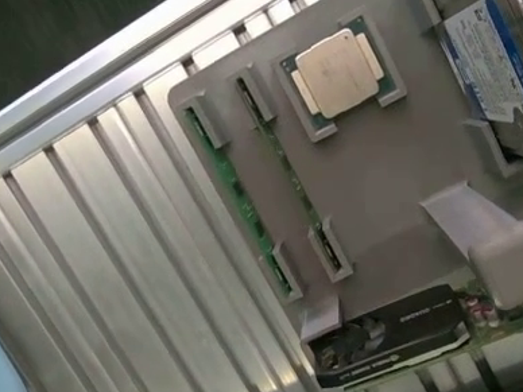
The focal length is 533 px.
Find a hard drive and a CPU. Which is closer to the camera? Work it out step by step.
Hard drive: pixel (500, 49), depth ≈ 22.5 cm
CPU: pixel (340, 73), depth ≈ 31.9 cm
Compare the depths: 22.5 < 31.9
Answer: hard drive
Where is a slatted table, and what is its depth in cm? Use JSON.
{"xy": [122, 262], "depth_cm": 39.2}
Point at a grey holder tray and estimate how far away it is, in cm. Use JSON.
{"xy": [405, 171], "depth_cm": 34.0}
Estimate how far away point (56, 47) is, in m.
1.196
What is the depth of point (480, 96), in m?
0.288
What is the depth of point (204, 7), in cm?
34.1
